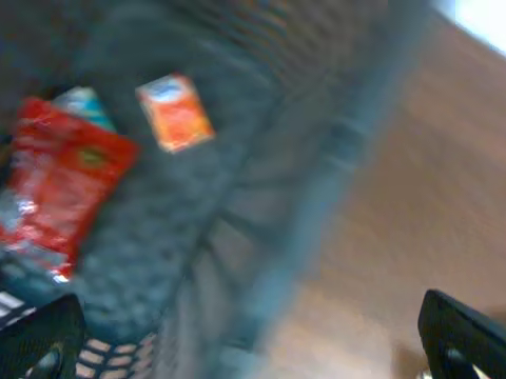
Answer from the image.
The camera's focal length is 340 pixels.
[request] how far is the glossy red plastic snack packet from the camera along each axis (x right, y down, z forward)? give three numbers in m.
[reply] -0.183, -0.032, 0.346
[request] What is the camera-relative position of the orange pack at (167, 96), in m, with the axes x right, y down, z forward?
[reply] -0.096, -0.104, 0.377
